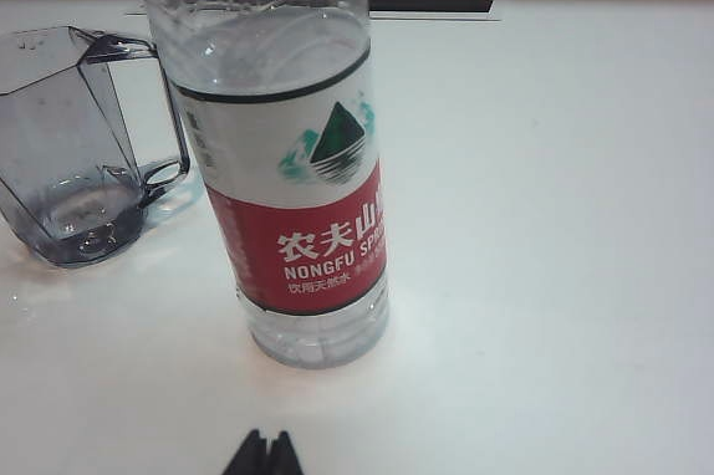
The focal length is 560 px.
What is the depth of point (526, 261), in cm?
27.0
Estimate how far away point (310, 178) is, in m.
0.172
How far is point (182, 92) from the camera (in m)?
0.164
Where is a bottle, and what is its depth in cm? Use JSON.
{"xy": [259, 20], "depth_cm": 14.4}
